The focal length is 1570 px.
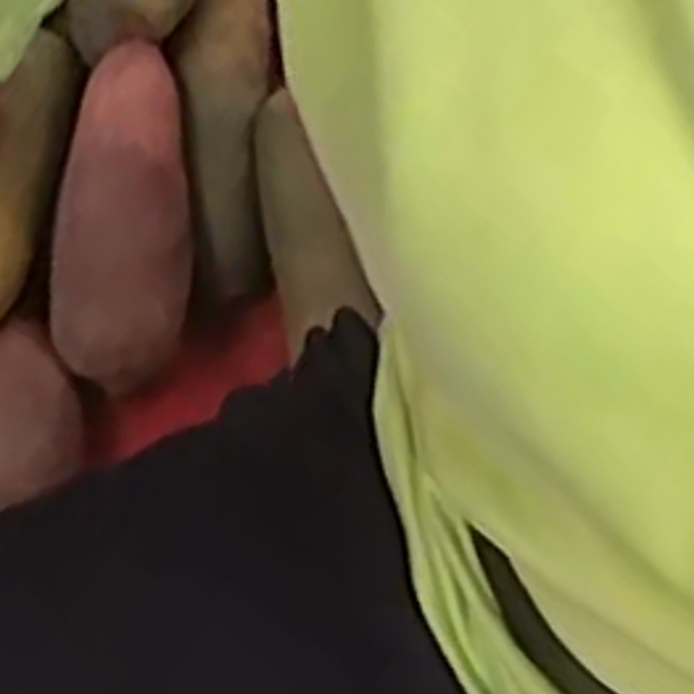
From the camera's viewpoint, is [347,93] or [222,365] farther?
[222,365]

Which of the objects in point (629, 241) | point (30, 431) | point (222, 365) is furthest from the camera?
point (222, 365)

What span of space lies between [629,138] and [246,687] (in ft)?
0.559

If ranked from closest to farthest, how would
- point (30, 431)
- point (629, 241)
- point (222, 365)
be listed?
point (629, 241), point (30, 431), point (222, 365)

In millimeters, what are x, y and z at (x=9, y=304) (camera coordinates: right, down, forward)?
(-186, -23, 870)

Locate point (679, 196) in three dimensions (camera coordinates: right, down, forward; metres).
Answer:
(0.057, -0.026, 0.270)

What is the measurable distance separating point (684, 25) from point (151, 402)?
26.08 inches

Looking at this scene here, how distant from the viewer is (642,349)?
0.950 ft

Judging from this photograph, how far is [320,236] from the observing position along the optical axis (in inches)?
33.96

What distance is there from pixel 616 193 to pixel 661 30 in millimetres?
32

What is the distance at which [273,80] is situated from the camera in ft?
3.033

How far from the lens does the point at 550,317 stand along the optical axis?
0.296 metres

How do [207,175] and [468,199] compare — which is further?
[207,175]

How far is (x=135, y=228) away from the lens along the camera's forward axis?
33.67 inches

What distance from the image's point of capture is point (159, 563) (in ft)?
1.229

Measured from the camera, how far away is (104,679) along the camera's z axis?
356 mm

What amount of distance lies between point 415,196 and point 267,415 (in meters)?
0.162

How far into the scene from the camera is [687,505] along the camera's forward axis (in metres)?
0.302

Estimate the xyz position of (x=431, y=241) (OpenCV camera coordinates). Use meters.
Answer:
(0.016, -0.020, 0.298)

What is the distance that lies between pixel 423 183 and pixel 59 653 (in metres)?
0.144

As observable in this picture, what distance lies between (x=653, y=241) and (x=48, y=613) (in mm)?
169

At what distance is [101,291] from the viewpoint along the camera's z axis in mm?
841
